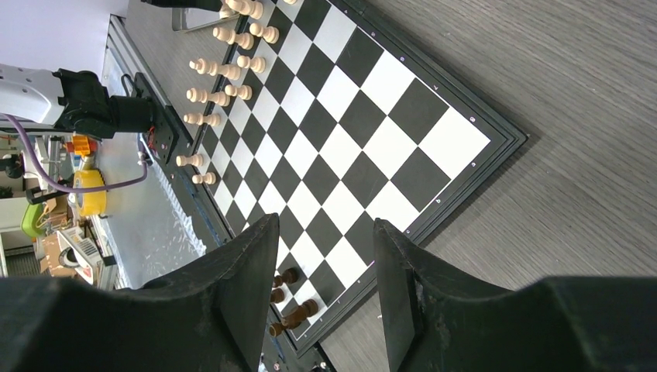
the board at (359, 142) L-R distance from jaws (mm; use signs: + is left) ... -27
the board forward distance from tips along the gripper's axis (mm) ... 125
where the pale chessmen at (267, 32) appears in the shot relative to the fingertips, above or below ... above
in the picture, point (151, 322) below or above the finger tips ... below
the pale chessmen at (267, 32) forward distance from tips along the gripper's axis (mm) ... 246
